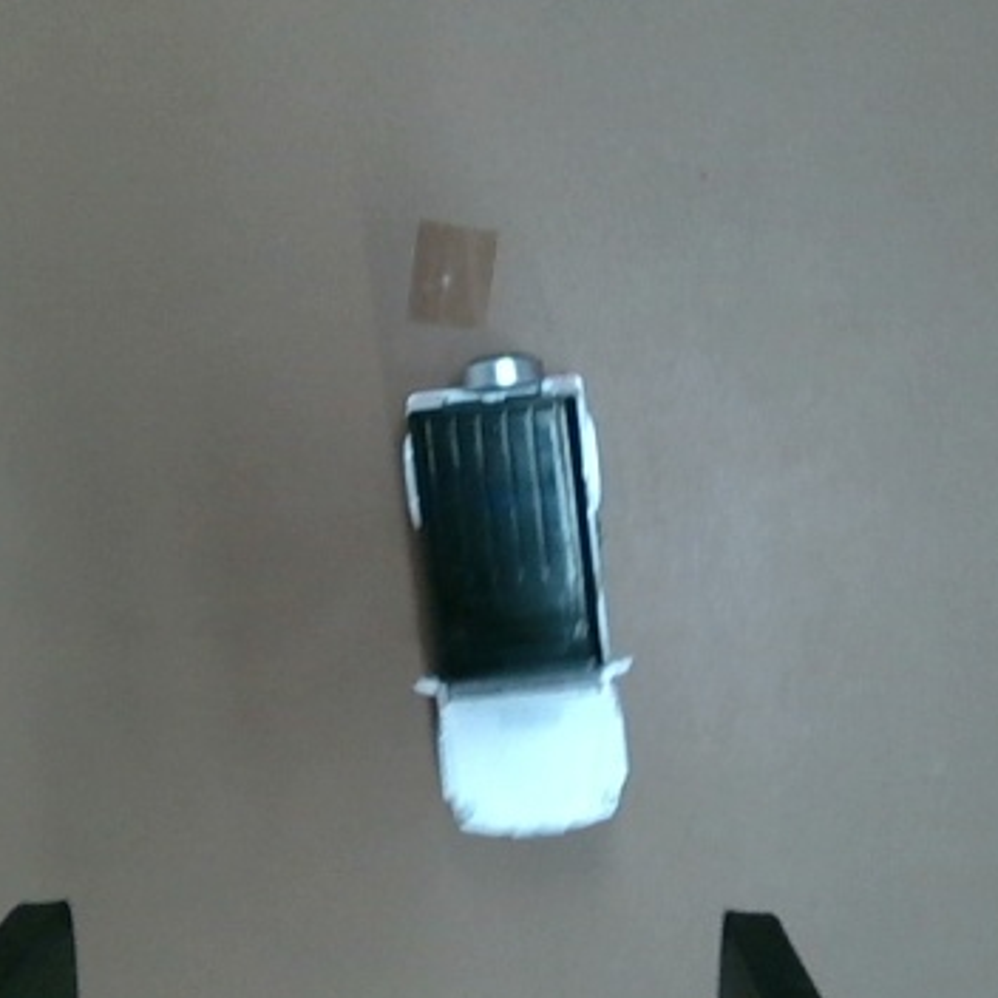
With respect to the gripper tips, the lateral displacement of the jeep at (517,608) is 2.2 centimeters to the right.
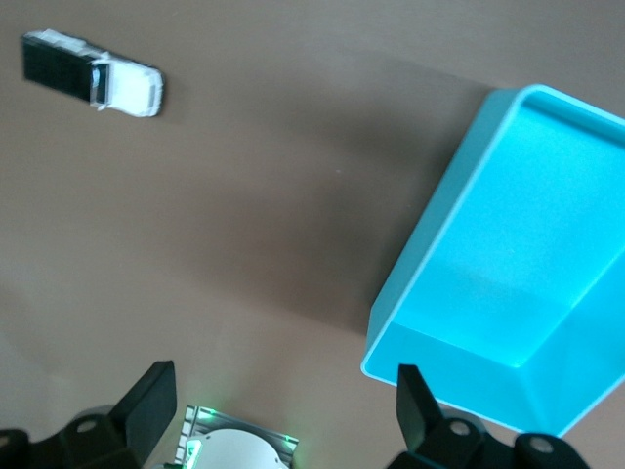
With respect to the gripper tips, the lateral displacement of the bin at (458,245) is 18.1 centimeters to the right.
